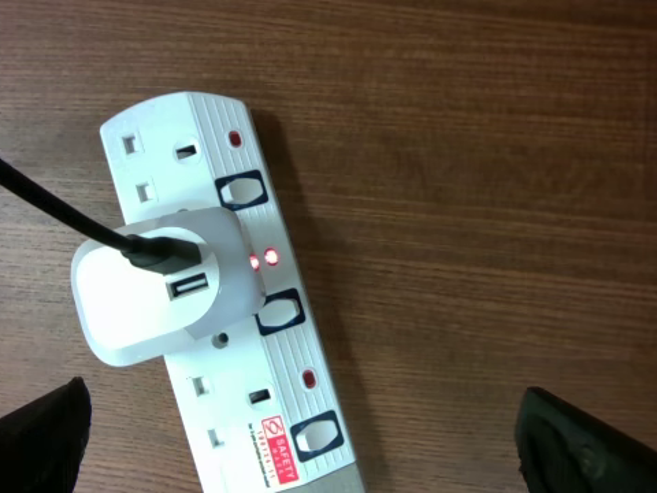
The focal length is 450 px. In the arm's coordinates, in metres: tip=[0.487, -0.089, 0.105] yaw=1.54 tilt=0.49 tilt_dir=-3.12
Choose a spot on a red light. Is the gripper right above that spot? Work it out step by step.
Red light: pixel (273, 259)
Where the gripper would land: (311, 341)
Gap right in the picture ~ -0.016 m
Gap up in the picture ~ 0.035 m
Picture right, in the arm's axes = (cos(yaw), sin(yaw)) = (cos(1.54), sin(1.54)) = (0.031, 1.000)
Picture up, in the arm's axes = (-sin(yaw), cos(yaw)) = (-1.000, 0.031)
Move = gap right * picture right + gap up * picture up = -0.016 * (0.031, 1.000) + 0.035 * (-1.000, 0.031) = (-0.035, -0.015) m
New position = tip + move = (0.487, -0.089) + (-0.035, -0.015) = (0.452, -0.104) m
Distance to move = sqrt((-0.035)**2 + (-0.015)**2) = 0.038 m
Lined up (within 0.02 m)? 0.038 >= 0.02, so no
